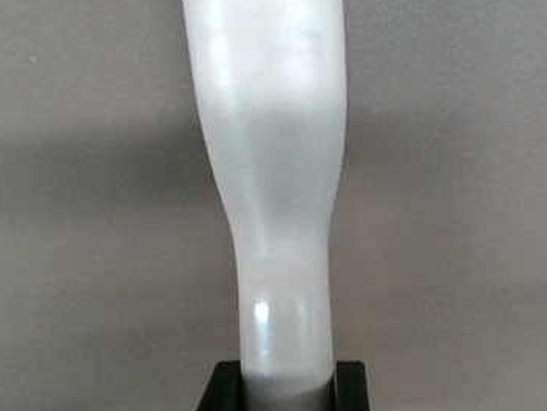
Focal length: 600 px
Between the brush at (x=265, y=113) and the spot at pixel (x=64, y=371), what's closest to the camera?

the brush at (x=265, y=113)

